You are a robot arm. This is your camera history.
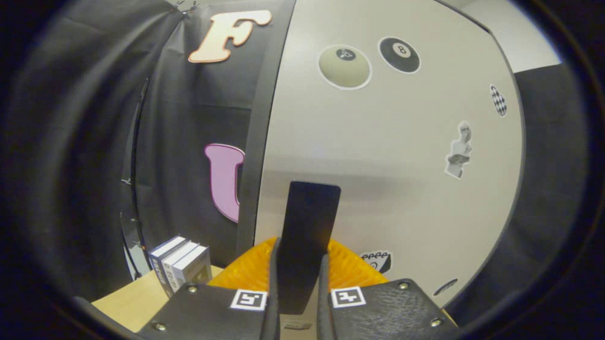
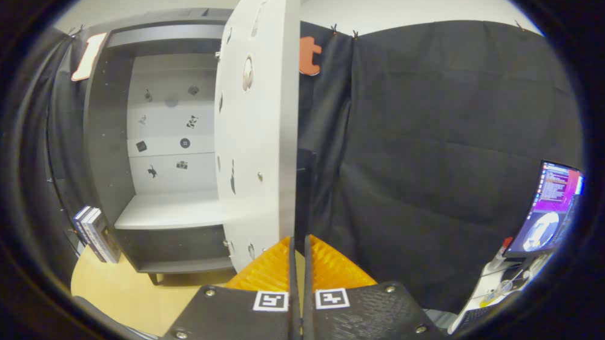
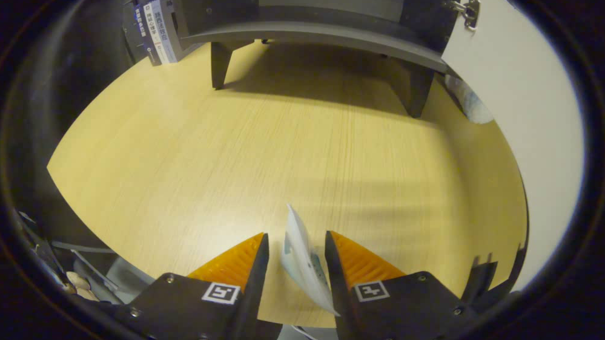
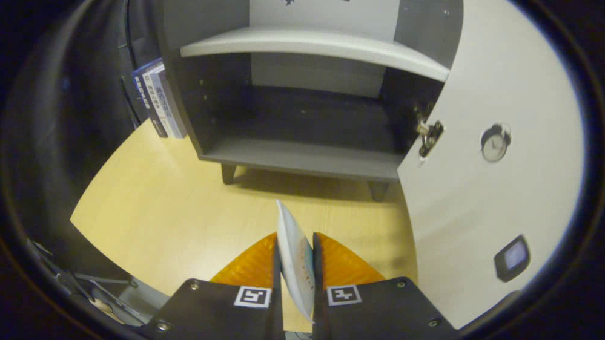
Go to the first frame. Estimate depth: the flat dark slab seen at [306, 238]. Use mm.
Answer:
111
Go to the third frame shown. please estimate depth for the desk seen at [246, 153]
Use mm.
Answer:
221
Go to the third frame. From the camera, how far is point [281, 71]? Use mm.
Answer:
308
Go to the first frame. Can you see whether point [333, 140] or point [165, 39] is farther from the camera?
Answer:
point [165, 39]
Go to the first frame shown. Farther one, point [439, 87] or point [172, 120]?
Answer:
point [172, 120]
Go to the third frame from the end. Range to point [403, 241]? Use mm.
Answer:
906
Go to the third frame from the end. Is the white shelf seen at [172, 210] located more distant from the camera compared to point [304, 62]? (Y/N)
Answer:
N
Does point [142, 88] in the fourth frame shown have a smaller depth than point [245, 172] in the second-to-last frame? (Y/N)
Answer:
N
